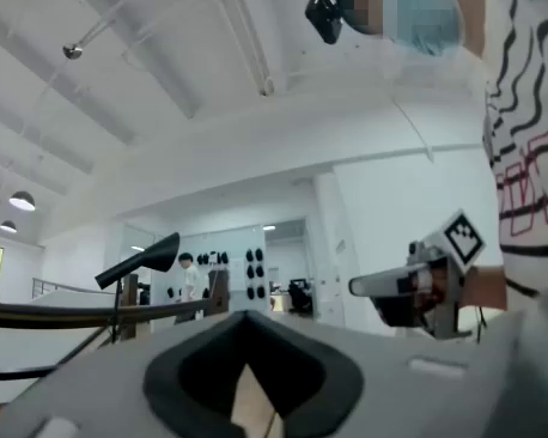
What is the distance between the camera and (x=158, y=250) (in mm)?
526

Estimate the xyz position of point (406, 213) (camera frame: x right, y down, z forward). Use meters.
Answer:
(1.209, -0.050, 1.524)

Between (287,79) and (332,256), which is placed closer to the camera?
(287,79)

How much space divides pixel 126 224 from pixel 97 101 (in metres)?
2.44

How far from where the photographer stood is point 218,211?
4135 mm

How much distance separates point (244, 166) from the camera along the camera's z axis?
6.267ft

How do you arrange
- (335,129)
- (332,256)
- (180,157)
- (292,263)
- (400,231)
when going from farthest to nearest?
1. (292,263)
2. (332,256)
3. (180,157)
4. (335,129)
5. (400,231)

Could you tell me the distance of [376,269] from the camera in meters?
1.44

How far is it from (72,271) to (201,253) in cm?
308.8

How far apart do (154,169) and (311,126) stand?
88.14 inches

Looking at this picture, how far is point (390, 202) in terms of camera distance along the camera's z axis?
1.58 metres

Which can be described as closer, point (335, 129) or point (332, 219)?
point (335, 129)

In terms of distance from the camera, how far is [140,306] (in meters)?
0.71

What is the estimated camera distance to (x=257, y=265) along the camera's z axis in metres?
3.66

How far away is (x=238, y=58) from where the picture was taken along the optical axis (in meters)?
1.87

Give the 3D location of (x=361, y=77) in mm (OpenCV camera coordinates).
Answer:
(1327, -1982, 2136)

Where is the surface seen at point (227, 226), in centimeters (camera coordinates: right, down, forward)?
(-103.1, 17.6, 397.4)

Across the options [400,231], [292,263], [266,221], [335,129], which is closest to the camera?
[400,231]

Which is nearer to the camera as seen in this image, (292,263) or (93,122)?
(93,122)

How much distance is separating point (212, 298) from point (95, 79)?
340.7 cm

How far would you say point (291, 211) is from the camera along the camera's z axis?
3.87 m

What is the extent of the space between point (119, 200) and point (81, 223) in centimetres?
136.7

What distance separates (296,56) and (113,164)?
380.3 cm
